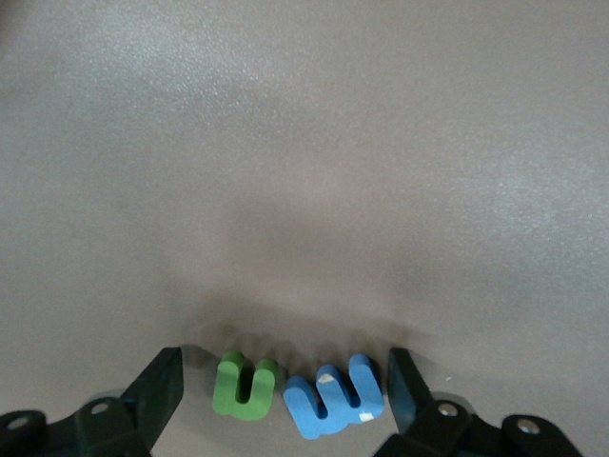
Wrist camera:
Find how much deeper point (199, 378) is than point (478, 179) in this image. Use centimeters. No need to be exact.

2

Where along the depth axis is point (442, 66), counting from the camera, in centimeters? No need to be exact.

12

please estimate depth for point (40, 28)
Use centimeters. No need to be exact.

13

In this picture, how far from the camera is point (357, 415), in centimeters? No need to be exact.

14

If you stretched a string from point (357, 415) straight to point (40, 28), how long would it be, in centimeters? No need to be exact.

18

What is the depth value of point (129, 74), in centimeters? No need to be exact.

13

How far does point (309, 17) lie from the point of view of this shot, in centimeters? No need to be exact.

12

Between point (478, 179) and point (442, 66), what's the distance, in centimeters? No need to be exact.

4

